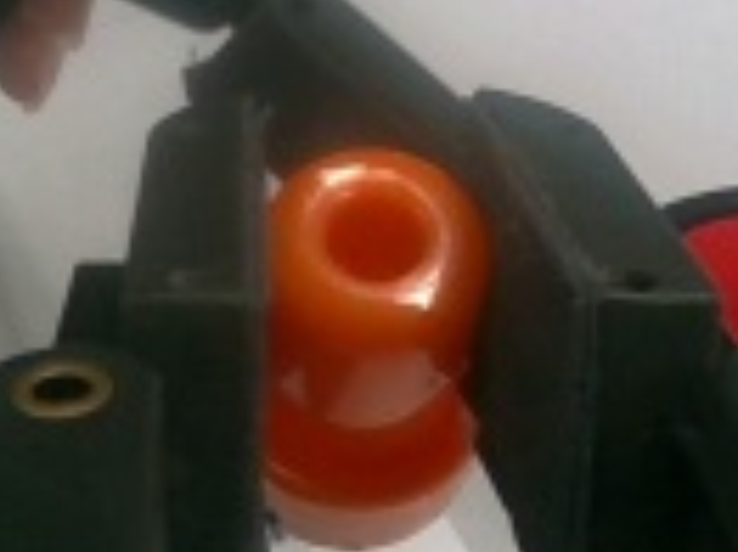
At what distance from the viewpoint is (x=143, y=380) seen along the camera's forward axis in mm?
72

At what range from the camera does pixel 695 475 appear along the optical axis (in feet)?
0.255

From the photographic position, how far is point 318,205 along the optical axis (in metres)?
0.097

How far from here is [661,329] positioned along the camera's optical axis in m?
0.079

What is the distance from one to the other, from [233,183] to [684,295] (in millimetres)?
32

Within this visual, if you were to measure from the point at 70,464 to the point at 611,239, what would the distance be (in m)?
0.040

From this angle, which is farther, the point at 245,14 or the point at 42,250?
the point at 42,250

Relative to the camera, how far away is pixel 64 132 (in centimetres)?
24.9

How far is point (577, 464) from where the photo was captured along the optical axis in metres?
0.082

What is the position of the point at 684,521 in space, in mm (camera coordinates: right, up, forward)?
(19, -15, 81)

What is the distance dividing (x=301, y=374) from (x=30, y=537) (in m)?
0.039

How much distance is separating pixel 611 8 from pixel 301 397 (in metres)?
0.207

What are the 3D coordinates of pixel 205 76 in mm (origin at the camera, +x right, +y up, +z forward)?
(-19, 23, 137)

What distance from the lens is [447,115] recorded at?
11.6cm

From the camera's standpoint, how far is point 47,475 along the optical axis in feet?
0.208

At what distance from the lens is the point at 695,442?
7.7 cm

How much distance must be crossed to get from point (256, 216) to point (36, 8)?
7.7 centimetres

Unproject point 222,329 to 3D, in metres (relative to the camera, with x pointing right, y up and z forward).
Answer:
(-0.009, -0.003, 0.076)

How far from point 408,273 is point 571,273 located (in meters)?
0.018
